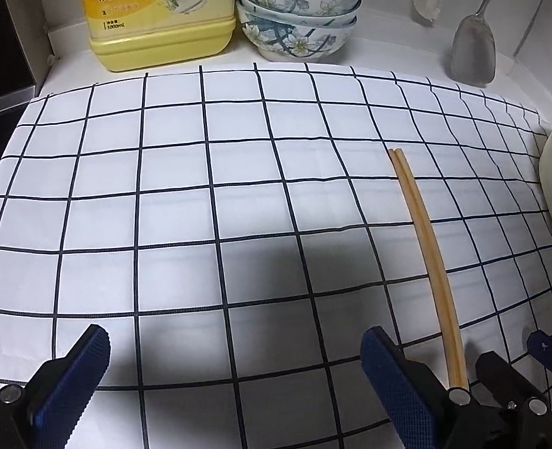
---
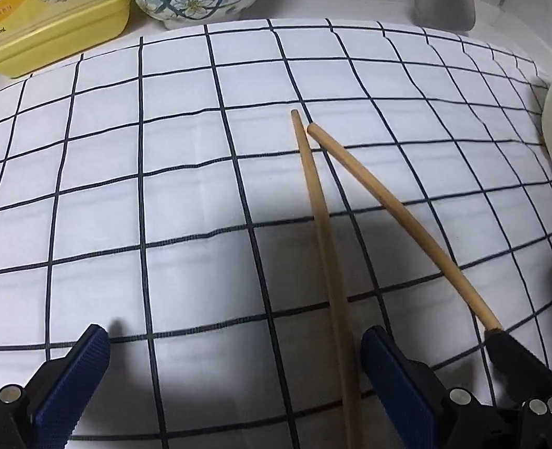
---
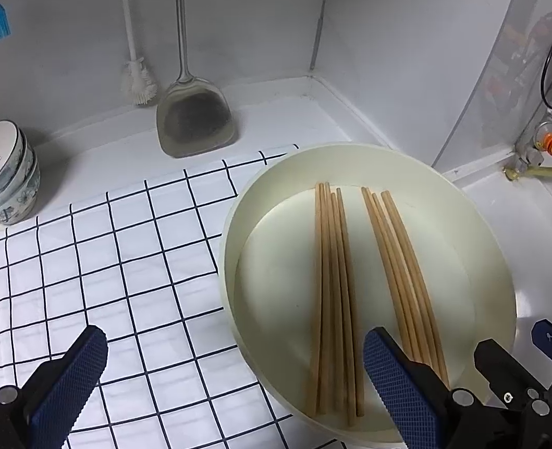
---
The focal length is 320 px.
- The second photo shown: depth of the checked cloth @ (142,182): 6 in
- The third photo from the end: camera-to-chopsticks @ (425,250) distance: 8 in
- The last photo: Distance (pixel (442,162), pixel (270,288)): 11 in
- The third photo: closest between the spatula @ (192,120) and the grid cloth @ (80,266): The grid cloth
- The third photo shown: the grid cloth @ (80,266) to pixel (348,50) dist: 18 in
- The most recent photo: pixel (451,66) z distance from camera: 11 in
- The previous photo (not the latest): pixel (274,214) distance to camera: 6 in
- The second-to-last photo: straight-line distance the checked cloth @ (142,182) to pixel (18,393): 4 in
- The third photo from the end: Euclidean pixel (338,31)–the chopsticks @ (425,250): 8 in
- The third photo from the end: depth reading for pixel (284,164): 9 in
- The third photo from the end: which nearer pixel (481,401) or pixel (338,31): Pixel (481,401)
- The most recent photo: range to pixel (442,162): 14 in
